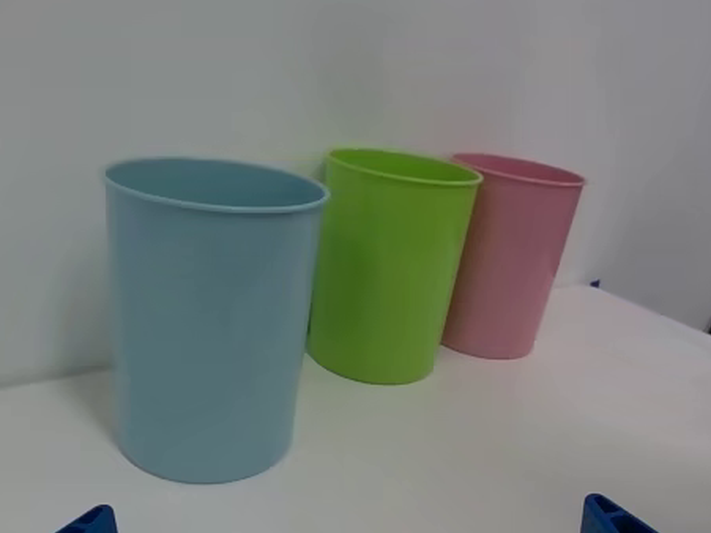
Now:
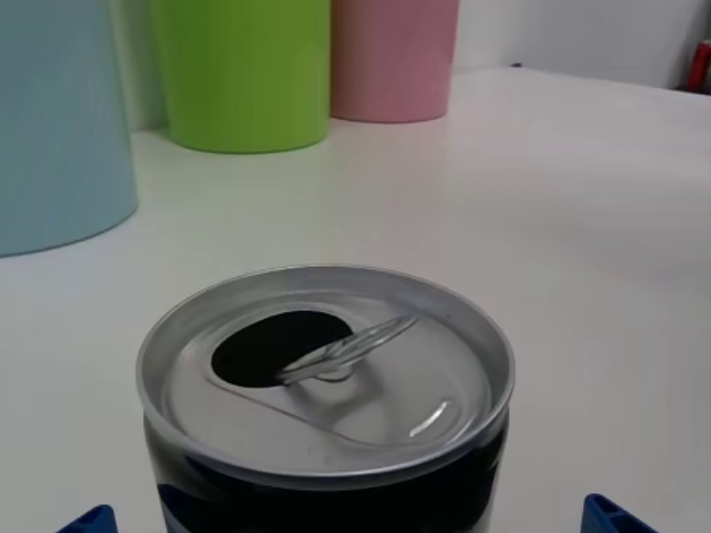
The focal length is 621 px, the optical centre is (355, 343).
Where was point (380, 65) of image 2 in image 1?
[487, 315]
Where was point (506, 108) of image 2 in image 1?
[586, 346]
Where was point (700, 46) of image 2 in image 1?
out of view
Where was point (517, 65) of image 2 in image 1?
[596, 284]
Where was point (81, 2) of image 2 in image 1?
[299, 327]
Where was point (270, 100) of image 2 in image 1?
[399, 348]
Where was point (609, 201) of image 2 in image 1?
[662, 491]
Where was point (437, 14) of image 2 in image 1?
[539, 283]
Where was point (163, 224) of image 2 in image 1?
[315, 465]
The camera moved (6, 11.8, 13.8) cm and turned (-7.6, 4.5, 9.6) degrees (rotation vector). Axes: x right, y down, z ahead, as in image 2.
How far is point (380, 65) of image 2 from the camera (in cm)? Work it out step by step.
Match in image 1: (487, 315)
Lens distortion: small
Without the rotation = (487, 315) rotated by (7.6, -4.5, -9.6) degrees = (425, 215)
Disparity in y = 215 − 65 = 150 px
Pixels from centre = 215 − 343 = -128 px
Depth = (focal length × move down − pixels from centre × move ahead) / disparity = (621 × 11.8 − (-128) × 13.8) / 150 = (7327.8 − (-1766.4)) / 150 = 9094.2 / 150 = 60.6 cm
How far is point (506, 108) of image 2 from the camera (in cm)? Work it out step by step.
Match in image 1: (586, 346)
Lens distortion: small
Without the rotation = (586, 346) rotated by (7.6, -4.5, -9.6) degrees = (525, 230)
Disparity in y = 230 − 108 = 122 px
Pixels from centre = 230 − 343 = -113 px
Depth = (focal length × move down − pixels from centre × move ahead) / disparity = (621 × 11.8 − (-113) × 13.8) / 122 = (7327.8 − (-1559.4)) / 122 = 8887.2 / 122 = 72.8 cm
